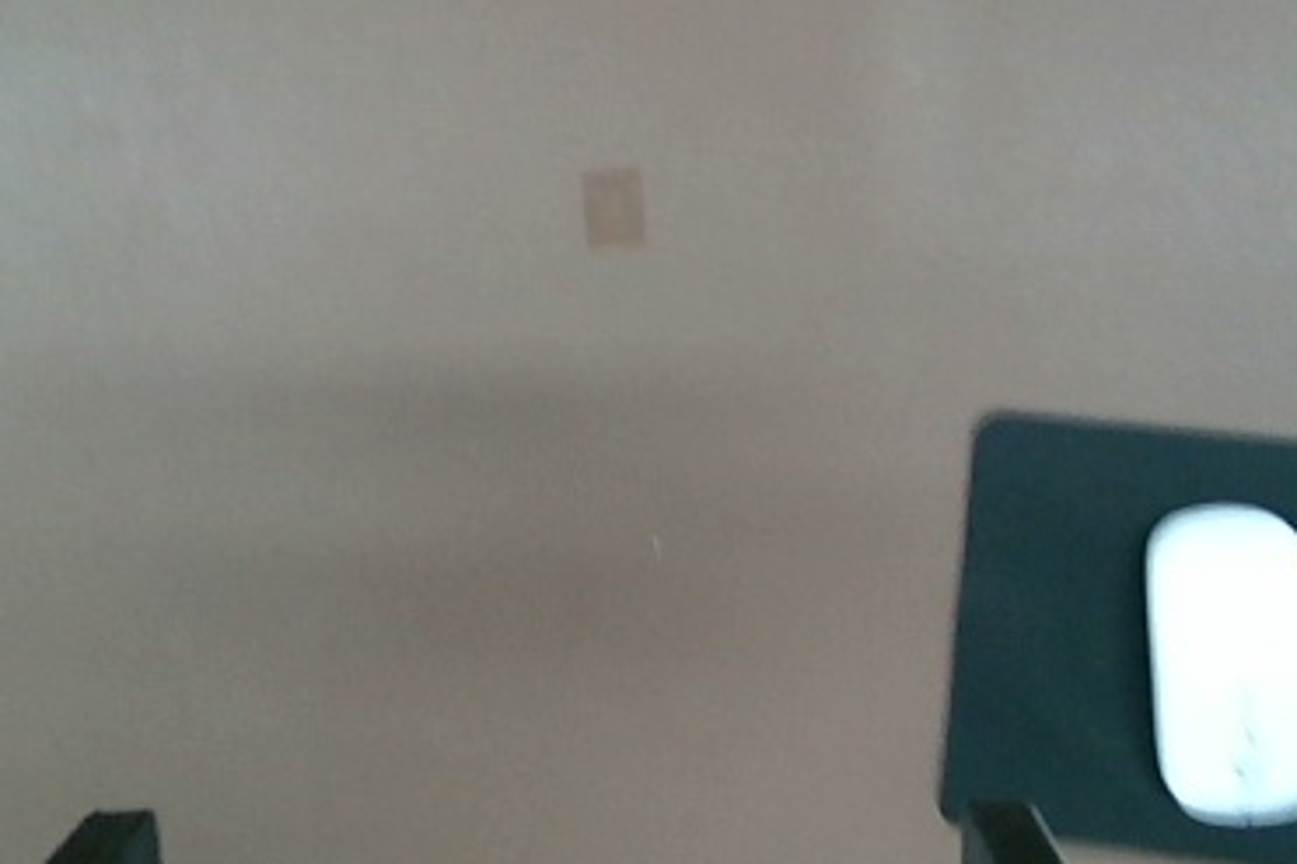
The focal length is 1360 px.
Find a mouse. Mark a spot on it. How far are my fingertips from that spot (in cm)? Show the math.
Where the fingertips would meet: at (569, 828), depth ≈ 16.4 cm
Mouse: at (1239, 613), depth ≈ 49.4 cm
Ahead = object depth − fingertip depth = 49.4 − 16.4 = 33.0 cm
Right of the fingertips ≈ 22.4 cm
Down from the fingertips ≈ 4.7 cm
Straight-line distance = √(ahead² + right² + down²) = √(33.0² + 22.4² + 4.7²) = 40.2 cm
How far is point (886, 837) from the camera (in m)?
0.528
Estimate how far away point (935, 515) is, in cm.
51.6
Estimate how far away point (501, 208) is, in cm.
53.5
